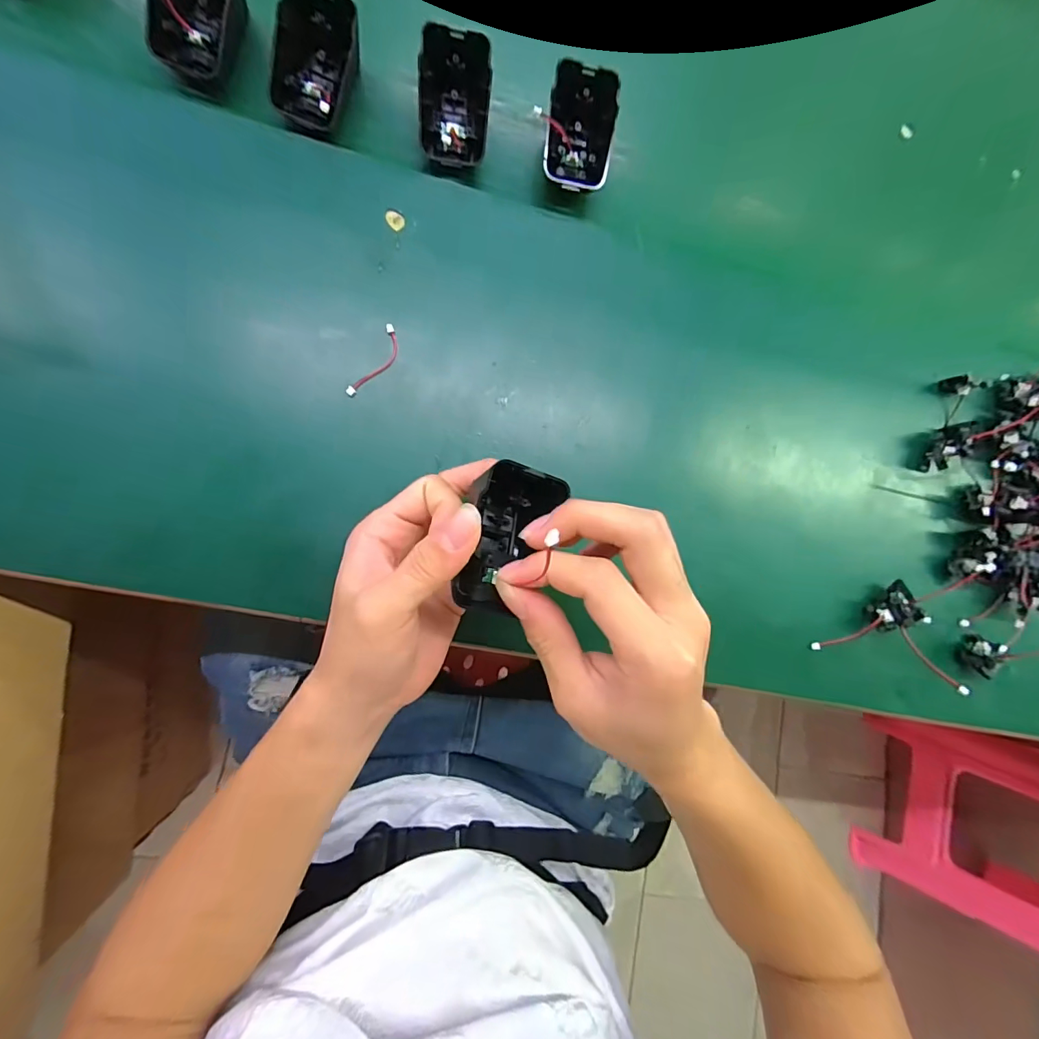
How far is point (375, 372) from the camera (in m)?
0.292
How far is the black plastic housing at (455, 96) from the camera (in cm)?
30.0
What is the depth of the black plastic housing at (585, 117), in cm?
31.6
